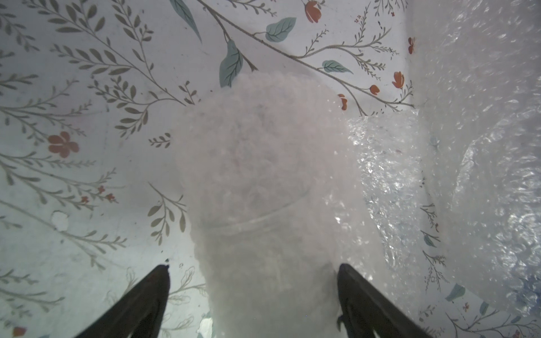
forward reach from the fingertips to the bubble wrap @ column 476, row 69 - 9.3 centimeters
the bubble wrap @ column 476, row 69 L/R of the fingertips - right
